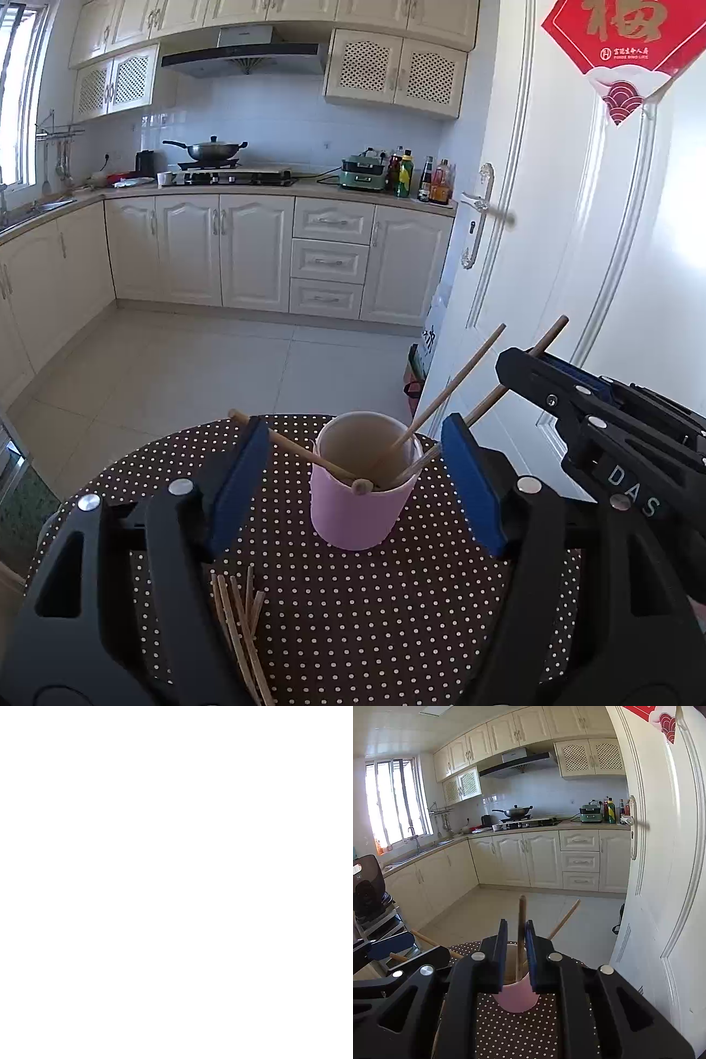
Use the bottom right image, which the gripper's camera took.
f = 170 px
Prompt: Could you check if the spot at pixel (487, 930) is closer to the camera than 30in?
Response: nope

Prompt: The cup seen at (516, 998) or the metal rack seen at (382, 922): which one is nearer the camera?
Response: the cup

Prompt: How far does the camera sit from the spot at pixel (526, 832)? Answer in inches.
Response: about 67.0in

